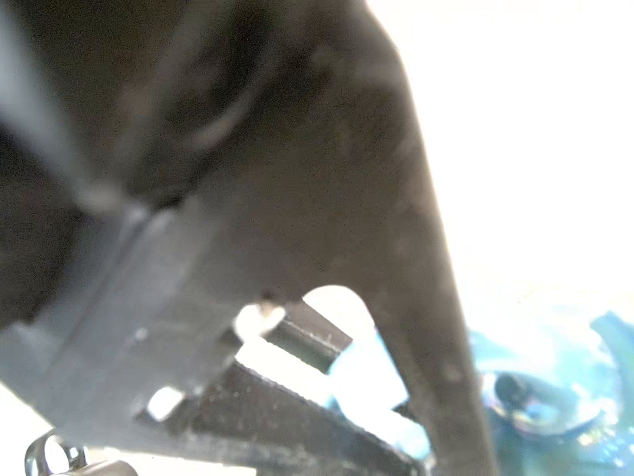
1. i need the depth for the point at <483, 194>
48.4 cm.
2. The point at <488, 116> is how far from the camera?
42.7 cm.
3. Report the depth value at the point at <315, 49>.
3.3 cm.
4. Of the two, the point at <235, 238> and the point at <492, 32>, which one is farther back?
The point at <492, 32>.
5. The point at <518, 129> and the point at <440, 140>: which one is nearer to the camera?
The point at <518, 129>.
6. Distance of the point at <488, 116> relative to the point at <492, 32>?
10.0 cm.
